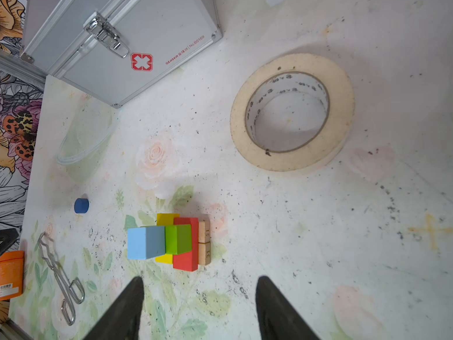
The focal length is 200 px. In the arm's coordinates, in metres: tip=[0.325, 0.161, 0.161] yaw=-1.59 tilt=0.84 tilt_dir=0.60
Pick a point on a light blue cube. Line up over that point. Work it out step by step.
Light blue cube: pixel (146, 239)
Spot straight below the gripper: (271, 246)
Error right in the picture ≈ -0.102 m
Error up in the picture ≈ 0.010 m
Picture right, in the arm's axes = (cos(yaw), sin(yaw)) = (cos(-1.59), sin(-1.59)) = (-0.019, -1.000)
Picture up, in the arm's axes = (-sin(yaw), cos(yaw)) = (1.000, -0.019)
Move = error right × picture right + error up × picture up = -0.102 × (-0.019, -1.000) + 0.010 × (1.000, -0.019) = (0.012, 0.102) m
New position = tip + move = (0.325, 0.161) + (0.012, 0.102) = (0.337, 0.263) m
Distance to move = √(0.012² + 0.102²) = 0.103 m
Lined up already (within 0.02 m)? 0.103 ≥ 0.02, so no
